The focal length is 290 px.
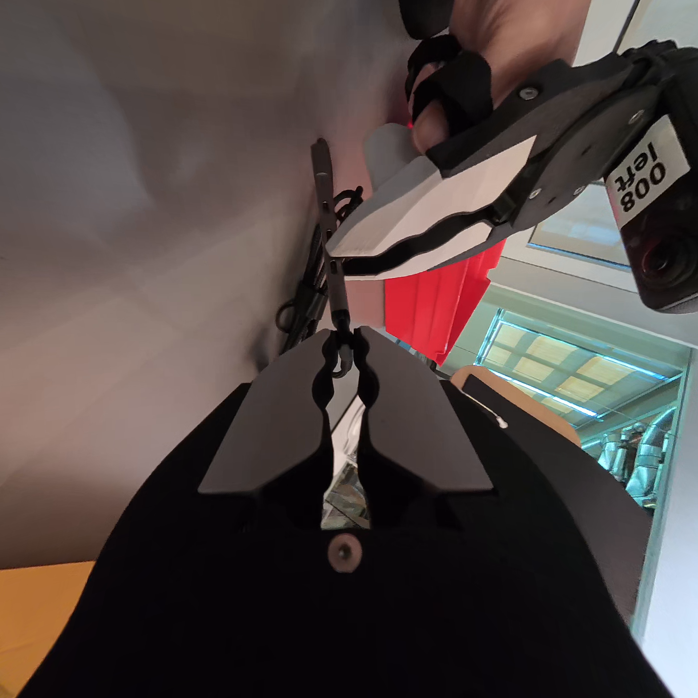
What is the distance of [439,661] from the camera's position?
0.129 feet

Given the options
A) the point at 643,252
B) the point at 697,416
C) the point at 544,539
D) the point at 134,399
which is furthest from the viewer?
the point at 697,416

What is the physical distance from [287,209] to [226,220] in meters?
0.050

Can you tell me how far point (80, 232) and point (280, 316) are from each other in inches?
5.43

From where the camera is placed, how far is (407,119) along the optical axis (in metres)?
0.281

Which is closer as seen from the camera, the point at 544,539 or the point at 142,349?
the point at 544,539

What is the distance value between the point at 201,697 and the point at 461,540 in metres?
0.042

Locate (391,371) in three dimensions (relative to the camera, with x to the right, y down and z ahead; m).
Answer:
(0.015, 0.008, 0.101)

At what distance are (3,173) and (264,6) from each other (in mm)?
136

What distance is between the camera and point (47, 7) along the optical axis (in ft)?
0.298

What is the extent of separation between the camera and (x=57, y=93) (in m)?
0.100

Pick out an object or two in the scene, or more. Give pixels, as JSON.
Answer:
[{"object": "cable plug", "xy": [347, 356]}]

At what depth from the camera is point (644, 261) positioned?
5.44 inches

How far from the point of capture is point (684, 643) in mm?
1823

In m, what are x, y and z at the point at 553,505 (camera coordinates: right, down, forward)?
(0.043, 0.033, 0.061)

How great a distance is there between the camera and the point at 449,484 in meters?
0.065

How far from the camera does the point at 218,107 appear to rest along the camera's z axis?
0.142 metres

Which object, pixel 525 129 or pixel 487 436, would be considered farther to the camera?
pixel 525 129
